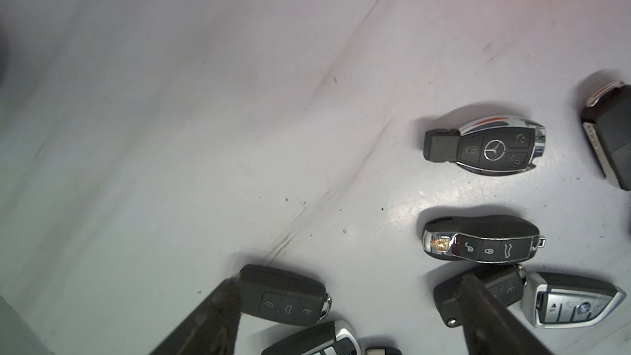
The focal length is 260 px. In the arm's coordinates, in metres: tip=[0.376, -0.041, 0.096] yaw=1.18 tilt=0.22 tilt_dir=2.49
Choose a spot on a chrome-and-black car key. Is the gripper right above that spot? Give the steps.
Chrome-and-black car key: at (489, 239)
Spot straight below the gripper: (335, 184)
Error right in the image: about 0.099 m
Error up in the image: about -0.031 m
Image right, in the arm's axes = (cos(yaw), sin(yaw)) = (cos(1.18), sin(1.18)) = (0.381, 0.925)
Image up, in the arm's axes = (-sin(yaw), cos(yaw)) = (-0.925, 0.381)
Move = error right * image right + error up * image up = 0.099 * (0.381, 0.925) + (-0.031) * (-0.925, 0.381) = (0.066, 0.080) m
Target = tip + move = (0.376, -0.041) + (0.066, 0.080) = (0.442, 0.039) m
Distance to move = sqrt(0.066^2 + 0.080^2) = 0.104 m
Lined up (within 0.02 m)? 0.104 >= 0.02, so no
